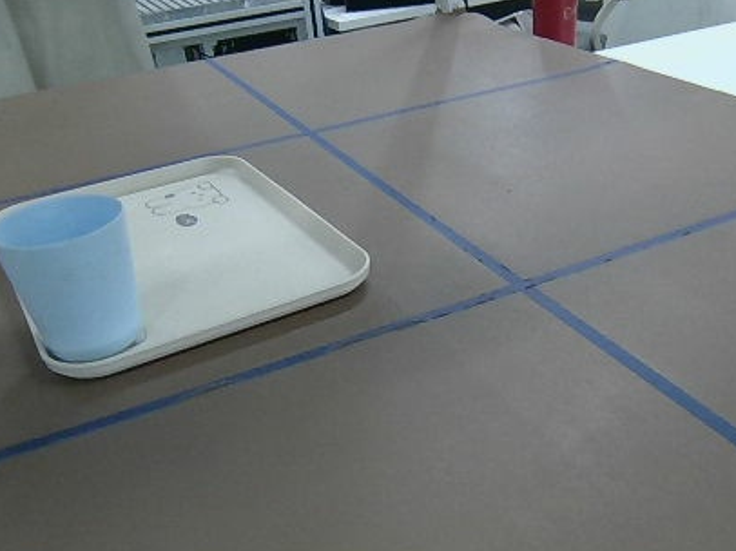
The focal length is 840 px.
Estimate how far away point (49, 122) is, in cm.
95.7
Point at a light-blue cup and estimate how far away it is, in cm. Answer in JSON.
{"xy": [60, 249], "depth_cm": 45.9}
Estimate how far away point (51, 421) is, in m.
0.468
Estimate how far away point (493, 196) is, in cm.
68.8
